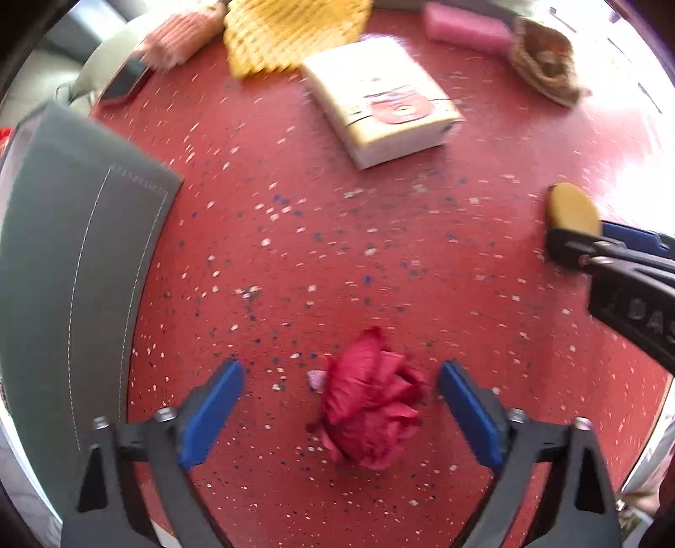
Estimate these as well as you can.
Distance of the spot at (396, 124) from the lens? Round it. approx. 9 cm
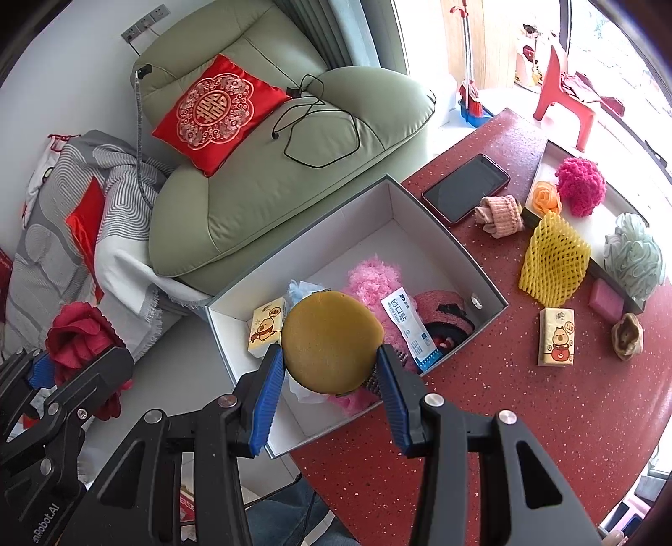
Distance of the spot at (418, 340) from the lens? Round it. approx. 26 cm
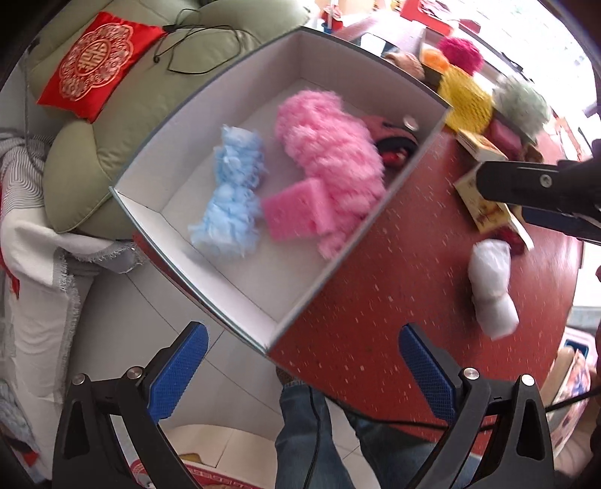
Distance of the spot at (401, 211) from the lens? Round it. approx. 25 cm
